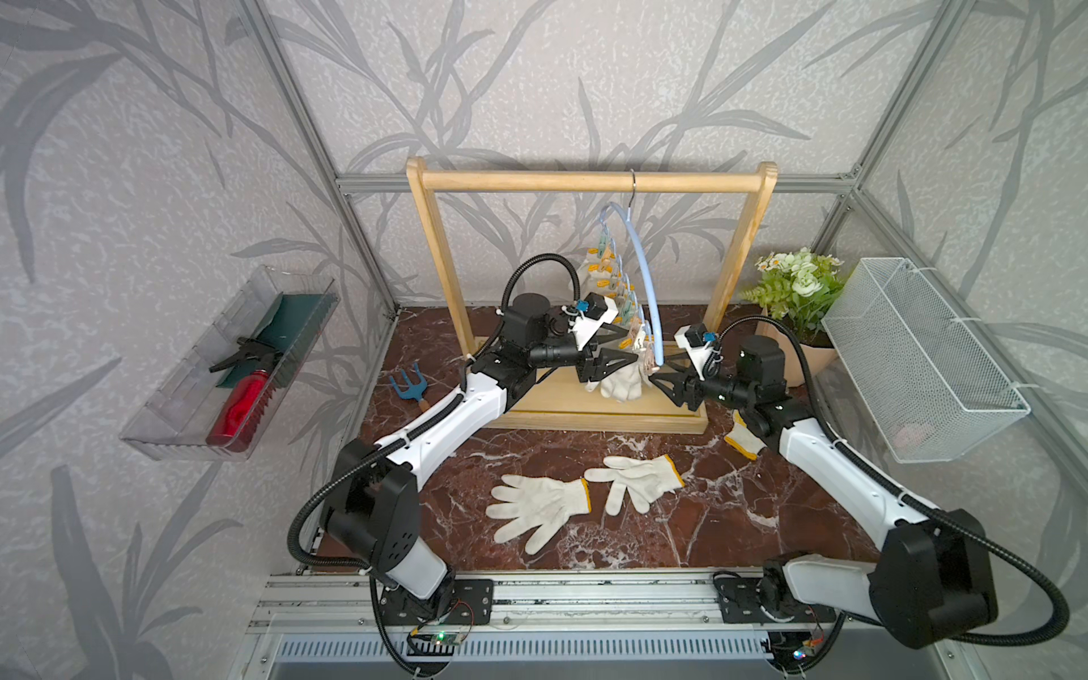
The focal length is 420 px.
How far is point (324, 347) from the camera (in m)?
0.958
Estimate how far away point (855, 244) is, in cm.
99.5
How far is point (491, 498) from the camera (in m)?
0.871
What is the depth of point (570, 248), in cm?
113.3
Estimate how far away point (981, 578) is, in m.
0.417
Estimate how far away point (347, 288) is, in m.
1.054
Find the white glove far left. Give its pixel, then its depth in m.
(544, 506), 0.855 m
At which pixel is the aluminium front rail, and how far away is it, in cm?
(587, 603), 76.4 cm
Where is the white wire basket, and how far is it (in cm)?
(925, 381), 64.8 cm
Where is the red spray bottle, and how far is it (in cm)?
(238, 414), 60.1 cm
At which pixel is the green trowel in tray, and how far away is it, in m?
(291, 322), 0.771 m
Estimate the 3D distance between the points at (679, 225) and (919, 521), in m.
0.814
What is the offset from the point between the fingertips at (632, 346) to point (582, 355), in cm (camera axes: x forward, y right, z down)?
-5.6, -8.9, 1.3
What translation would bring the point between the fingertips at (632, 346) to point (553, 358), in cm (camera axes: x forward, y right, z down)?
-5.3, -13.4, 1.9
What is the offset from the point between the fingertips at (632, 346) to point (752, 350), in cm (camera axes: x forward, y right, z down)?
-8.5, 17.1, 0.5
